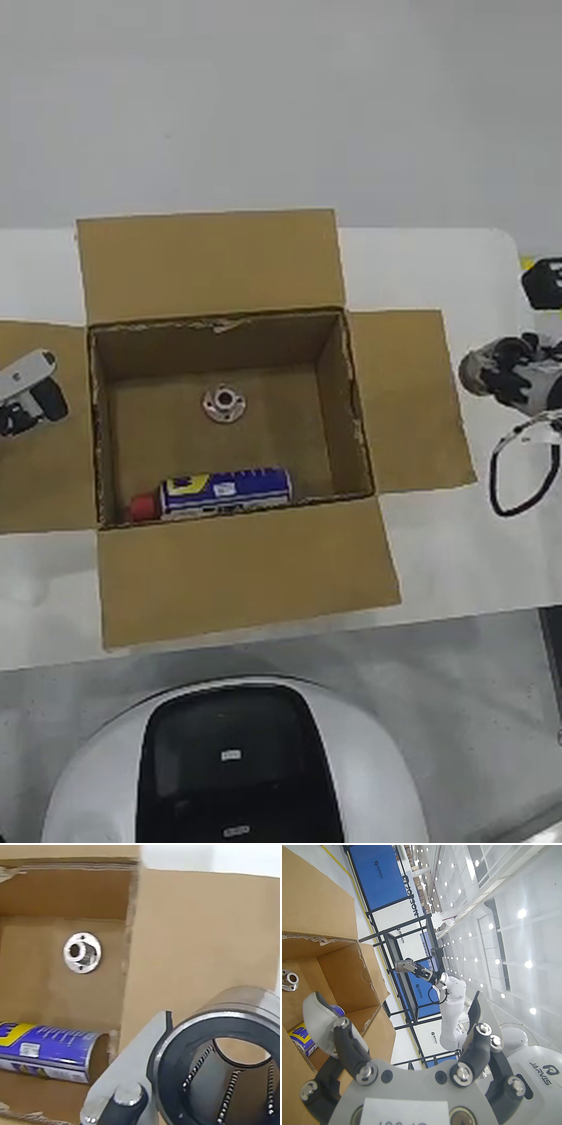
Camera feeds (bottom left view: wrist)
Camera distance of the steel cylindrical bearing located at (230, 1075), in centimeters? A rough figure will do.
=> Approximately 13 cm
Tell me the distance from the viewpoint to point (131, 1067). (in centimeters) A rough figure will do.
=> Approximately 11 cm
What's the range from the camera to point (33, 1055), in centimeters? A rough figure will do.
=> Approximately 40 cm
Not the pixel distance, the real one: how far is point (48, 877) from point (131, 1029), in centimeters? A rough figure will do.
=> Approximately 18 cm
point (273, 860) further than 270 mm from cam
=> Yes
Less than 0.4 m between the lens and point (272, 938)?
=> Yes
